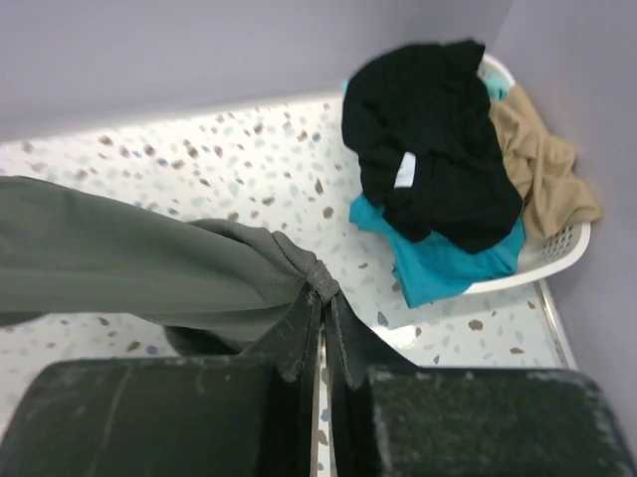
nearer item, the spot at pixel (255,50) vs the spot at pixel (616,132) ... spot at pixel (616,132)
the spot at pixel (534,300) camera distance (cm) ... 53.1
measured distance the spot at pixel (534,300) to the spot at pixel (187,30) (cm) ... 60.9
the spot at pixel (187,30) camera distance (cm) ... 54.2
